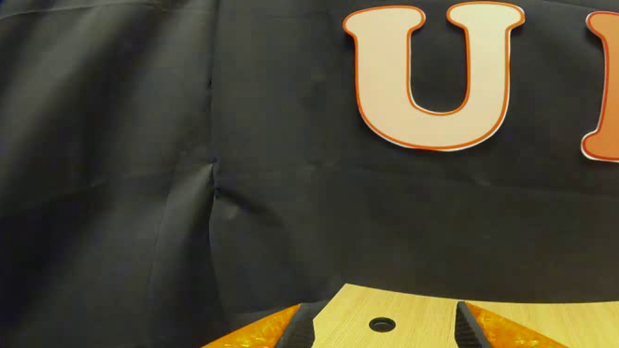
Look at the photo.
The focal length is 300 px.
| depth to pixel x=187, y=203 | 63.1 centimetres |
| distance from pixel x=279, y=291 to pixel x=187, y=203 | 34.5 centimetres |
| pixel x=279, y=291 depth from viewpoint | 73.1 centimetres |
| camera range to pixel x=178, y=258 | 61.7 centimetres |
